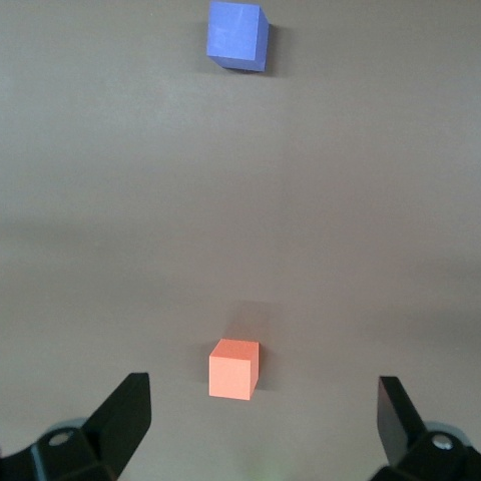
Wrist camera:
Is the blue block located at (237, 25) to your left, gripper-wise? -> yep
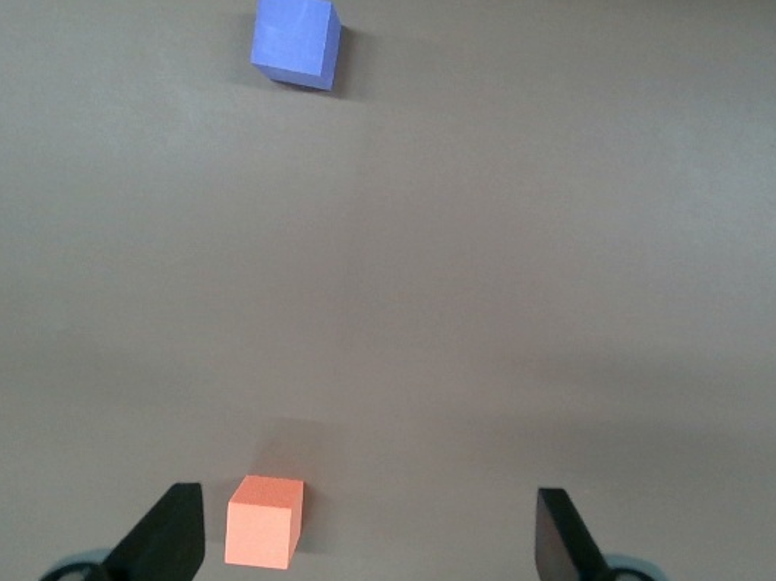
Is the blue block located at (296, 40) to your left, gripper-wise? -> yep
